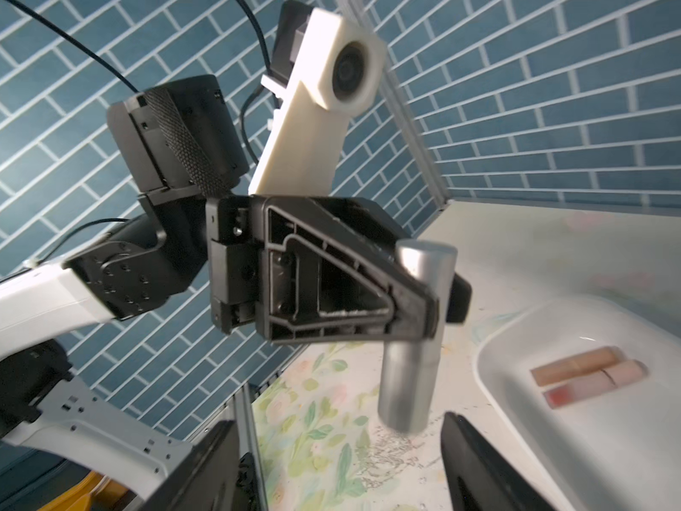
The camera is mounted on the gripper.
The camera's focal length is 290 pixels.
how far in front of the tool tip is the pale pink tube seen at (625, 373), along the approach
Tell me briefly.
Estimated 16.5 cm.

With respect to the gripper, is the pale pink tube seen at (625, 373) located on the left or on the right? Tell me briefly.
My answer: right.

